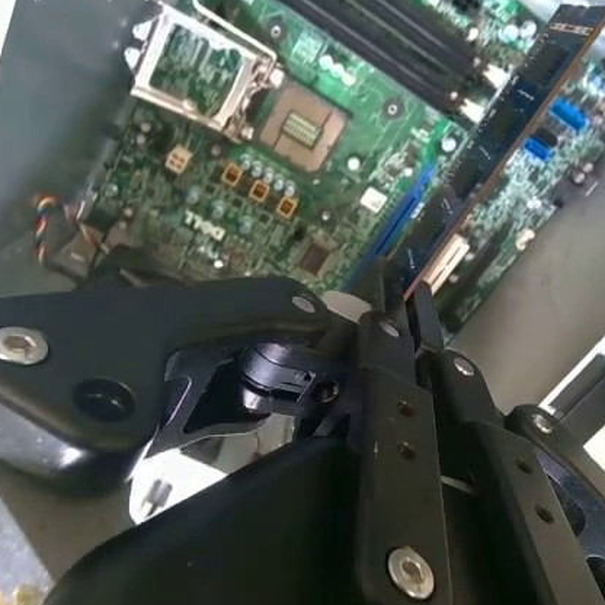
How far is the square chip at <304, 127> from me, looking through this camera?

33.0 centimetres

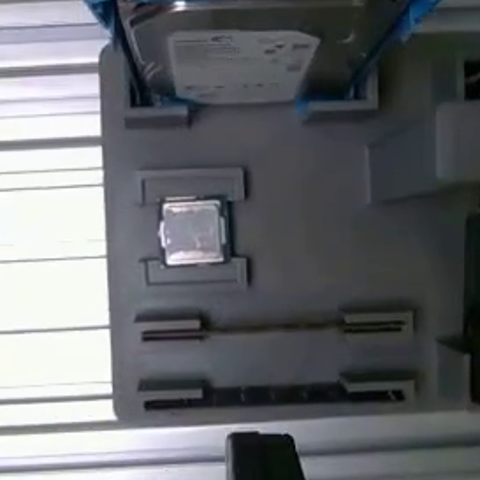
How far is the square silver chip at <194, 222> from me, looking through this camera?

36.2 centimetres

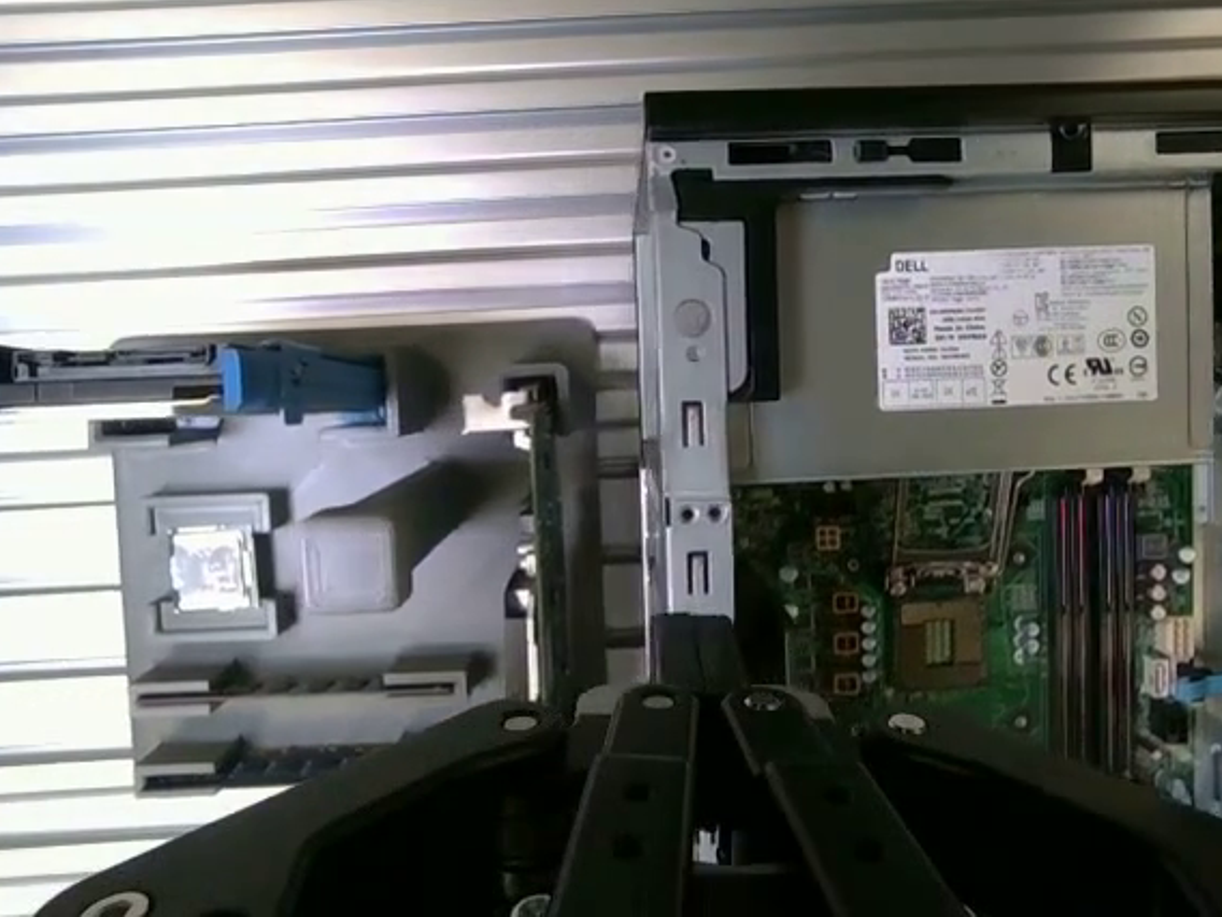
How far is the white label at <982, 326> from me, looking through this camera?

23.1 centimetres

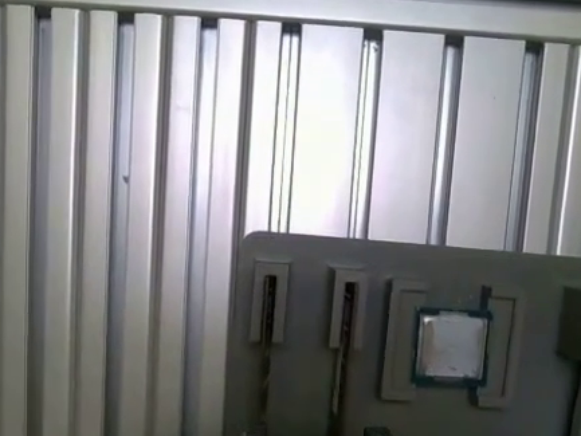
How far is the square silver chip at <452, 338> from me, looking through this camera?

24.7 centimetres

